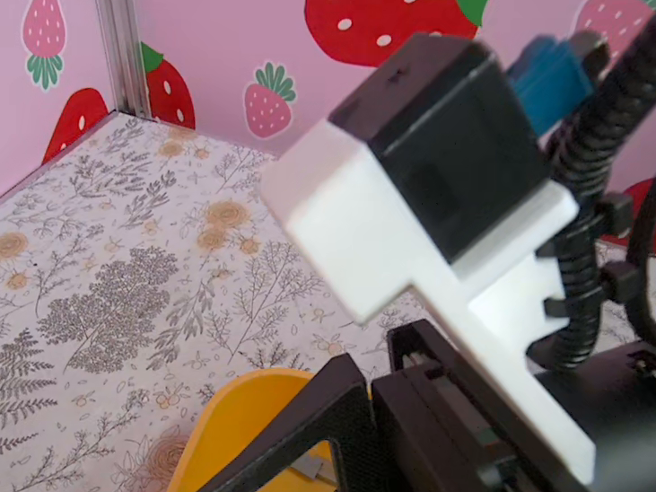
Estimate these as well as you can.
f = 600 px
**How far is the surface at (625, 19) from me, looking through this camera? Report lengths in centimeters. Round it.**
approximately 58 cm

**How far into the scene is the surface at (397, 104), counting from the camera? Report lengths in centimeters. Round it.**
approximately 11 cm

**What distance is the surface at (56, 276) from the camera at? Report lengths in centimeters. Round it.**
approximately 54 cm

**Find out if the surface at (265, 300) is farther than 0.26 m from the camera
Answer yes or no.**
yes

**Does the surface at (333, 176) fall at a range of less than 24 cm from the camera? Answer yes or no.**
yes

